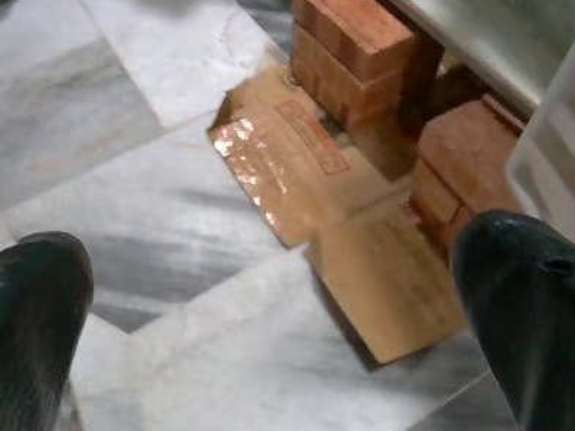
the spot at pixel [10, 2] camera distance:
47.3 inches.
Distance (the spot at pixel [536, 92], the spot at pixel [133, 44]):
28.9 inches.
line length the spot at pixel [571, 123] to the spot at pixel [438, 85]:
20.1 inches.
front-most of the spot at pixel [286, 237], the spot at pixel [438, 85]:
The spot at pixel [286, 237].
the spot at pixel [536, 92] camera distance:
29.3 inches.
